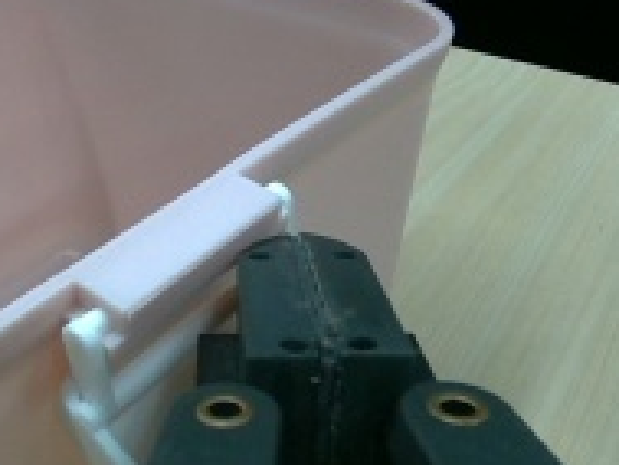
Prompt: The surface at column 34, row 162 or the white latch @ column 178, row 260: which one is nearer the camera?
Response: the white latch @ column 178, row 260

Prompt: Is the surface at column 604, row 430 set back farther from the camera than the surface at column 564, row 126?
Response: no

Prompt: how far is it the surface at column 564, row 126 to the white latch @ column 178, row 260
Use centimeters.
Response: 38 cm

